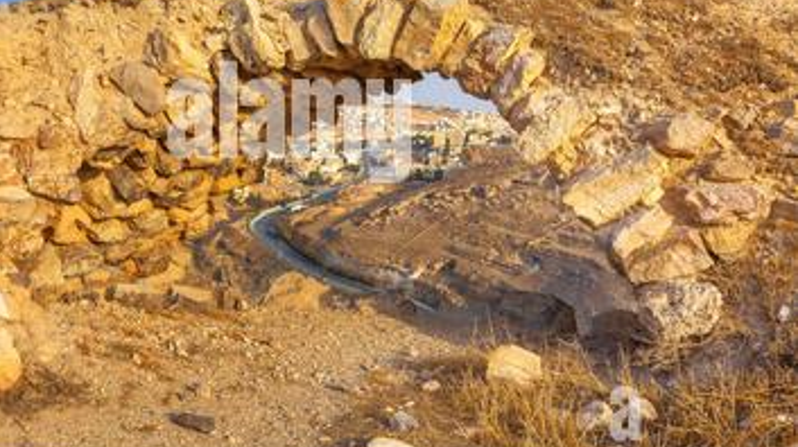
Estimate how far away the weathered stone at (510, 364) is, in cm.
524.4
